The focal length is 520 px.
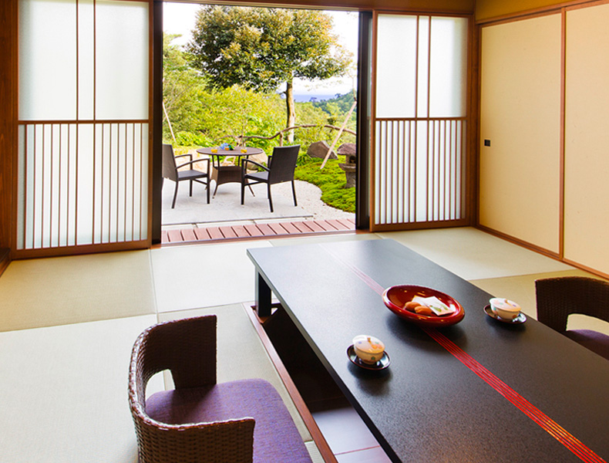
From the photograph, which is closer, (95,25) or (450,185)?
(95,25)

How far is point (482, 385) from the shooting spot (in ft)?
5.21

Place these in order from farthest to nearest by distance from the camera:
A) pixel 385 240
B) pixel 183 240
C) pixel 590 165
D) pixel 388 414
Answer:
1. pixel 183 240
2. pixel 590 165
3. pixel 385 240
4. pixel 388 414

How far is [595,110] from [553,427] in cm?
345

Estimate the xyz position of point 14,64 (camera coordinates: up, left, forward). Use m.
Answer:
(1.32, 2.30, 4.14)

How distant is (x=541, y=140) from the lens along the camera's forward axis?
465cm

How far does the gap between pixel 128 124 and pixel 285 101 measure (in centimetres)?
715

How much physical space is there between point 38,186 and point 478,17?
448cm

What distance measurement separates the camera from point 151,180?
469 centimetres

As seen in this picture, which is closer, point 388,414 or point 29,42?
point 388,414

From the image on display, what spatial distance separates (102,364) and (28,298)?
1.20 meters

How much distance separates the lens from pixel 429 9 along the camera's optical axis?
5.22m

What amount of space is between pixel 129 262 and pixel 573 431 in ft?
12.0

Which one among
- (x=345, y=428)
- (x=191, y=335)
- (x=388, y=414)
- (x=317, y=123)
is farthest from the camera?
(x=317, y=123)

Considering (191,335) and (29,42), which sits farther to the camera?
(29,42)

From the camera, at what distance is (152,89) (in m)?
4.56

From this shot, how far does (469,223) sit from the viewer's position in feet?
18.6

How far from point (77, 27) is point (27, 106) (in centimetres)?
78

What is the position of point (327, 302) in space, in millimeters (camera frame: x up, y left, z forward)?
(-314, -100, 2303)

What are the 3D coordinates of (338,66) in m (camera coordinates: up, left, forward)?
(3.52, -0.73, 11.18)

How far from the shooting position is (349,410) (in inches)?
94.1

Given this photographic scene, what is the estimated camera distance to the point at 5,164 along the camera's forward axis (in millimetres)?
4219

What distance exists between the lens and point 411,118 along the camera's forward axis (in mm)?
5336
